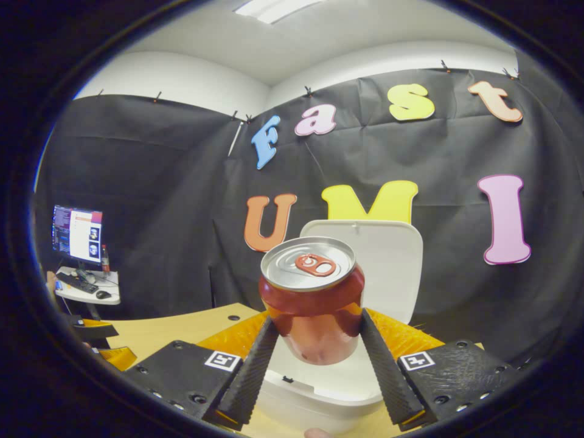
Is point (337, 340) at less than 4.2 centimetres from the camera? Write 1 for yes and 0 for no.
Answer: 0
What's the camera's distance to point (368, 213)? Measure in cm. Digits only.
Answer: 60.3
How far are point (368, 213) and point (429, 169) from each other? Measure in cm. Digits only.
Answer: 26.9
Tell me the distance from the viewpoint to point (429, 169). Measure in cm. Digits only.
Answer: 48.1
